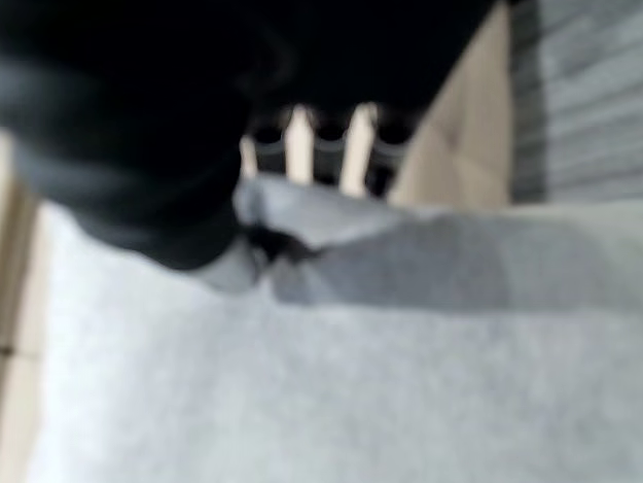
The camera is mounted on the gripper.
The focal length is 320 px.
Distance from camera to the spot at (407, 223) minus distance to the spot at (315, 425): what is it (metres)? Answer in JSON.
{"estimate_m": 0.023}

Distance of the spot at (155, 461) relative to the spot at (118, 344) (metres)? Answer in JSON.
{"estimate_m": 0.040}

Using depth, how far is the spot at (250, 458) from the spot at (407, 223) (metres)? Answer in JSON.
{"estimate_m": 0.094}

What distance separates the spot at (118, 344) from the camera (metres)? Answer in JSON.
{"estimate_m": 0.110}

I want to know how far the spot at (629, 433) is from the camera. Answer in metres. Answer in JSON.
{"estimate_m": 0.093}

camera to the spot at (566, 417) distance pls
Answer in metres. Answer in JSON.
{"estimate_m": 0.096}

